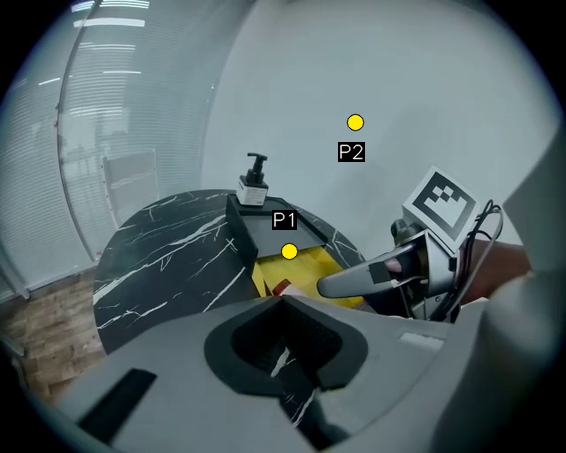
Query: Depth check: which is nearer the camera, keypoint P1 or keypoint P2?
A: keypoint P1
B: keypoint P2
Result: A
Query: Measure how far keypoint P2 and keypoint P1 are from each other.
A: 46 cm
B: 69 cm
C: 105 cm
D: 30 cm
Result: B
